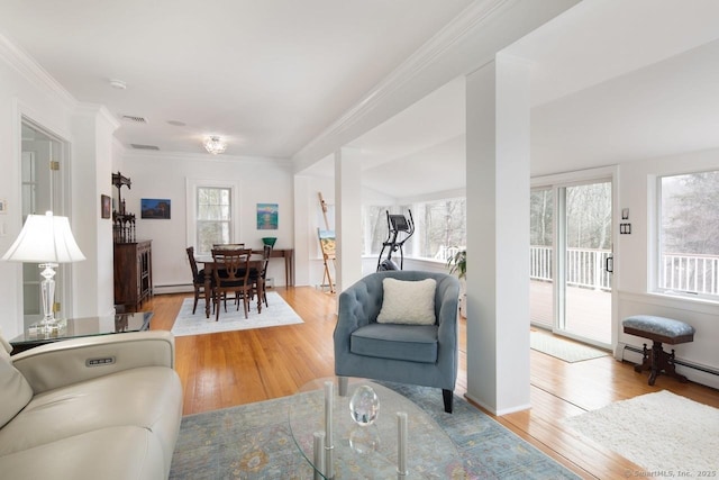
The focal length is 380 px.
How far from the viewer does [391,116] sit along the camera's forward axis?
3533mm

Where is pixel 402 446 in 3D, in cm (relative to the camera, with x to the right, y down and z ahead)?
(15, 73, 132)

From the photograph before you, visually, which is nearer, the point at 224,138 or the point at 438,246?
the point at 224,138

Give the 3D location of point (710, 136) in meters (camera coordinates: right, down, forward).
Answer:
(2.68, -0.79, 2.87)

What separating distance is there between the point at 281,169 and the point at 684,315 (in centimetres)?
662

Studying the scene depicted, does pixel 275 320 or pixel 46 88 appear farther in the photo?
pixel 275 320

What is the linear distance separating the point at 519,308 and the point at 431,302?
67 centimetres

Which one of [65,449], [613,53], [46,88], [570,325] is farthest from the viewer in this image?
[570,325]

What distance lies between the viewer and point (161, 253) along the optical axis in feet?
22.7

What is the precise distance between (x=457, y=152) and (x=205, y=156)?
4789 mm

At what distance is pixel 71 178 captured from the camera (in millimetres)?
4199

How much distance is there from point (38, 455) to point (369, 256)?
7180 mm

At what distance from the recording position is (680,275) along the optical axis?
336cm

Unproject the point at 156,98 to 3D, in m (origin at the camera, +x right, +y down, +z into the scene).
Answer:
(-2.18, -1.52, 4.04)

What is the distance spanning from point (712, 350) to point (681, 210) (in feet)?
3.86

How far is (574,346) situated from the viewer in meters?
3.91

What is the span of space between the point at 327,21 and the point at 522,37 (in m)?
1.26

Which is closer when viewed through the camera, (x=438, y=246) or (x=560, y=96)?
(x=560, y=96)

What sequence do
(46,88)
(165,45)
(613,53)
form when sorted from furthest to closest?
(46,88)
(165,45)
(613,53)

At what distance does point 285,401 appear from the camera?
2.60m

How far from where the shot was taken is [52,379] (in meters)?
1.76

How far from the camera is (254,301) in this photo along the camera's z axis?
6.32 m

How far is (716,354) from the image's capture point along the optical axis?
9.69 ft
